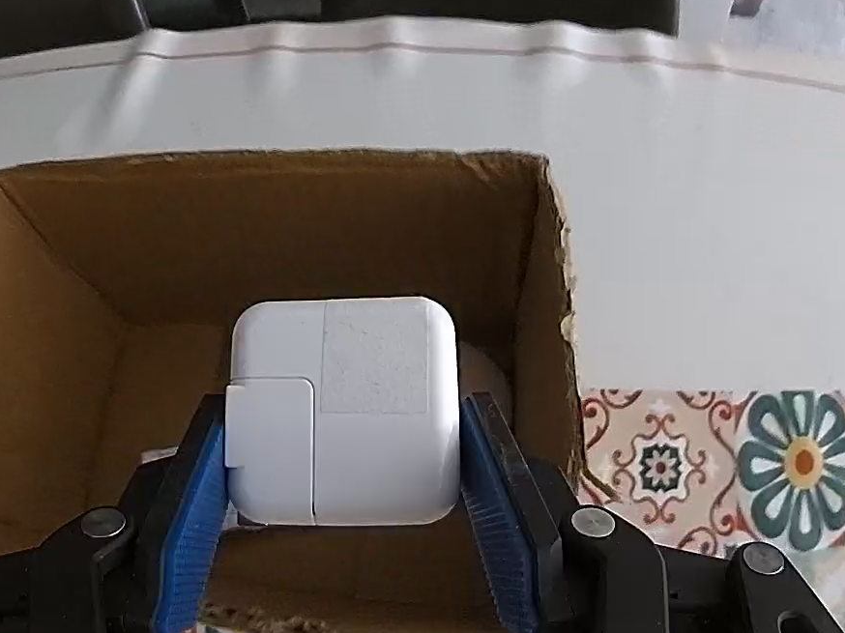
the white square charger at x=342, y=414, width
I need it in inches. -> about 1.7 in
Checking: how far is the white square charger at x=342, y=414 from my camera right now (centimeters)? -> about 10.5 cm
